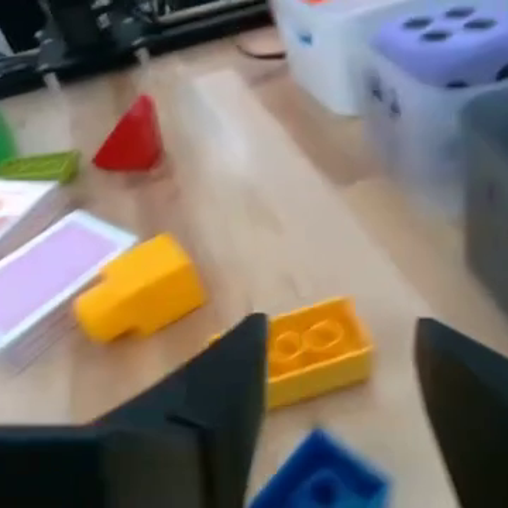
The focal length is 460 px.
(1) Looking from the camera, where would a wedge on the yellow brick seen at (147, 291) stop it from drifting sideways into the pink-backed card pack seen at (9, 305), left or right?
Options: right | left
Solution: left
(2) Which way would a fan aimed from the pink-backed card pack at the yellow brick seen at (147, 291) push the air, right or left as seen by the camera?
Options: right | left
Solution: right
